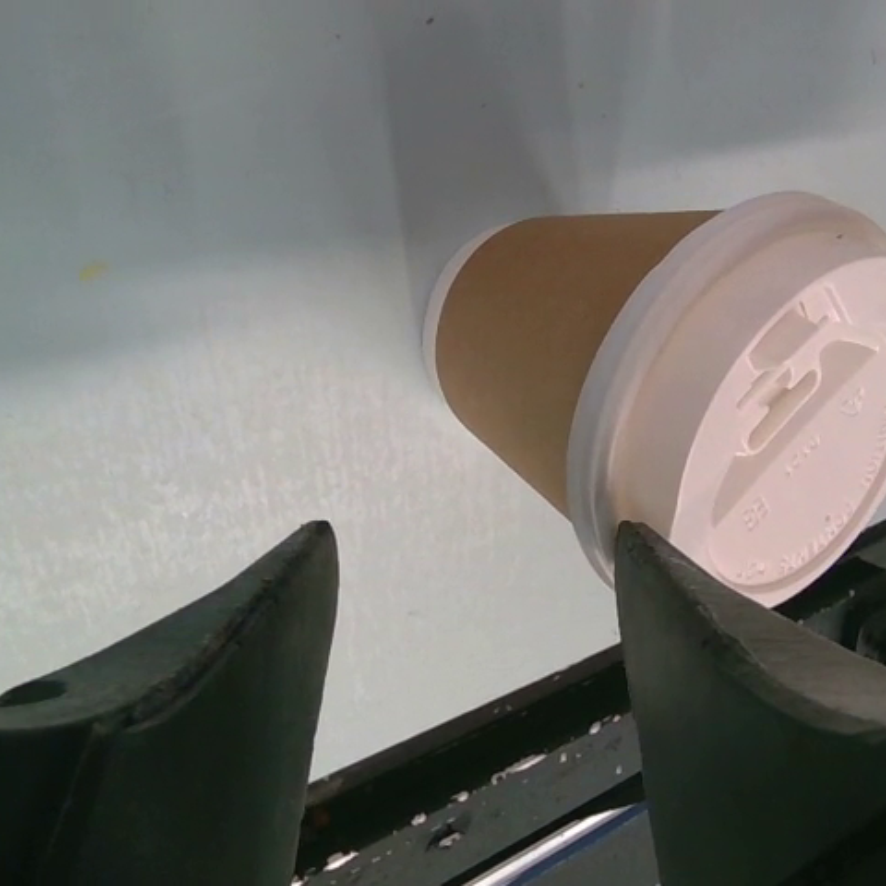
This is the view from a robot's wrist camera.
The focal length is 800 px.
The white plastic lid near (757, 379) — left of the gripper or not? (Y/N) Answer: N
Give the along-axis distance from the fingertip plane to the white plastic lid near (757, 379). Answer: Roughly 1.5 cm
